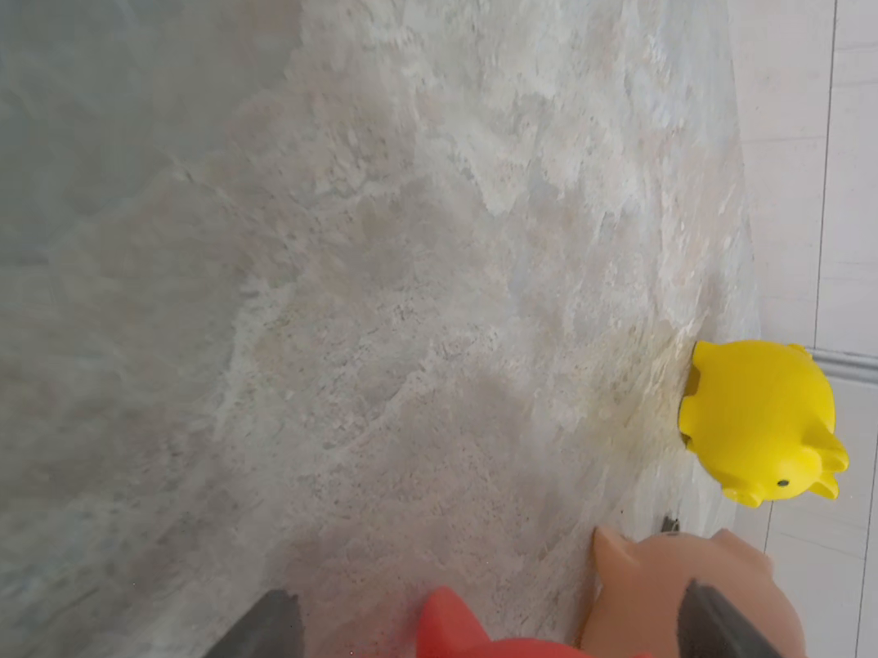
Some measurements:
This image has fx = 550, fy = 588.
Question for the scene: gripper goes 0.51 metres ahead in its facing direction — is the yellow piggy bank at [756, 418] still beyond it? -> no
Where does the yellow piggy bank at [756, 418] sit, left or right, with respect to the gripper? -> right
Robot, is the peach piggy bank at [647, 570] under 0.1 metres from your finger tips? -> no
